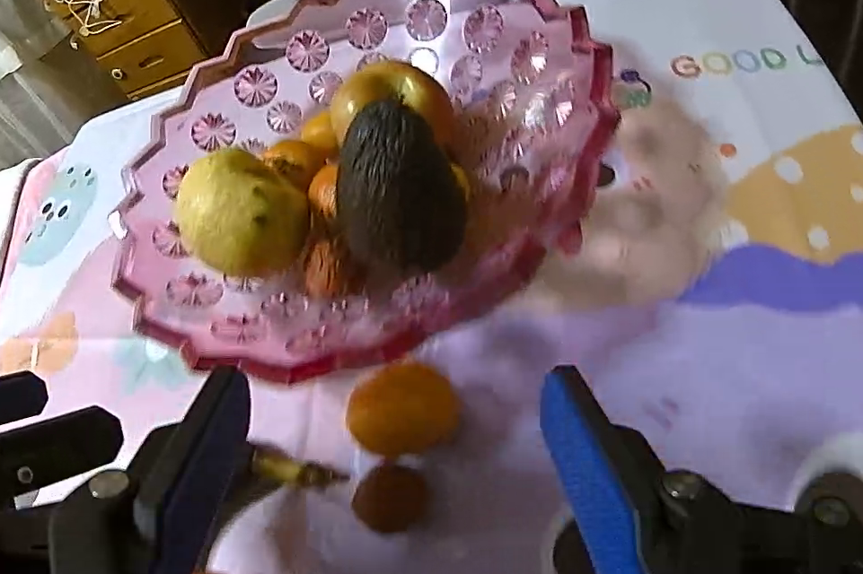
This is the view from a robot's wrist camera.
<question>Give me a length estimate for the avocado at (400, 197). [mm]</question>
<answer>72</answer>
